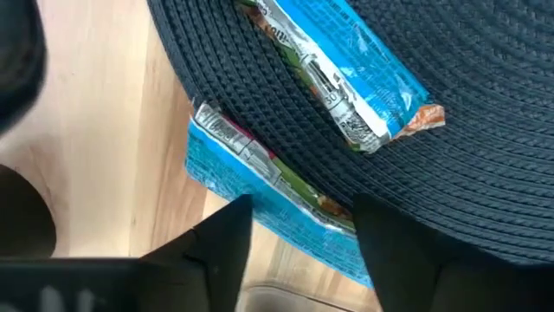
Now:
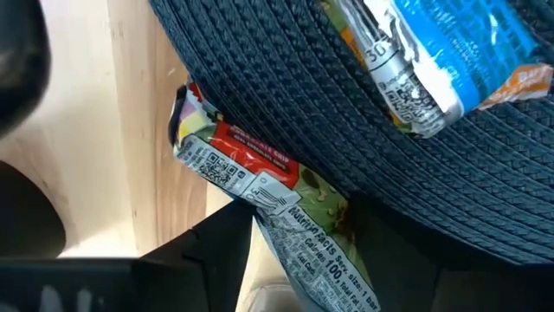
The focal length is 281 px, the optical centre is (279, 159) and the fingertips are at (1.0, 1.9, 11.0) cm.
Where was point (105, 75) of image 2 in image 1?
[131, 101]
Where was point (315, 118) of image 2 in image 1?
[295, 146]
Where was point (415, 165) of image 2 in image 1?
[369, 178]
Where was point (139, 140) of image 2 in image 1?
[152, 153]
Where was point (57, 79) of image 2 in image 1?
[84, 97]
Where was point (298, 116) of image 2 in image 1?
[282, 145]
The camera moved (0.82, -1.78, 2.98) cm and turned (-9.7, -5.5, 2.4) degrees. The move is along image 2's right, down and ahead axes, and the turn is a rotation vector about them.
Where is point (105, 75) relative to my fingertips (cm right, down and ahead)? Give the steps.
Same point in image 1: (131, 101)
Lens distortion: small
Corrected for the turn = (131, 101) rotated by (9.7, 5.5, -2.4) degrees = (155, 59)
Parallax in x = 155 - 105 = 50 px
Pixels from centre = 155 - 279 = -124 px
Depth = (focal length × move right - pixels from centre × move ahead) / parallax = (281 × 0.82 - (-124) × 2.98) / 50 = (230.42 - (-369.52)) / 50 = 599.94 / 50 = 12.0 cm
Right of the camera = (x - centre x) × depth / focal length = (105 - 279) × 12.0 / 281 = -7.4 cm
Down from the camera = (y - centre y) × depth / focal length = (75 - 159) × 12.0 / 281 = -3.6 cm
From the fingertips = (right, down, depth) - fingertips = (-7.4, -3.6, 12.0) - (1.0, 1.9, 11.0) = (-8.4, -5.5, 1.0) cm
Between the fingers? no
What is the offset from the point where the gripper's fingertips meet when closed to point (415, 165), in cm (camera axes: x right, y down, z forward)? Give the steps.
Same point in image 1: (369, 178)
Lens distortion: small
Corrected for the turn = (369, 178) rotated by (9.7, 5.5, -2.4) degrees = (400, 126)
Parallax in y = 126 - 165 = -39 px
Pixels from centre = 126 - 159 = -33 px
Depth = (focal length × move down - pixels from centre × move ahead) / parallax = (281 × (-1.78) - (-33) × 2.98) / (-39) = (-500.18 - (-98.34)) / (-39) = -401.84 / (-39) = 10.3 cm
Right of the camera = (x - centre x) × depth / focal length = (415 - 279) × 10.3 / 281 = 5.0 cm
Down from the camera = (y - centre y) × depth / focal length = (165 - 159) × 10.3 / 281 = 0.2 cm
From the fingertips = (right, down, depth) - fingertips = (5.0, 0.2, 10.3) - (1.0, 1.9, 11.0) = (4.0, -1.7, -0.7) cm
Between the fingers? maybe
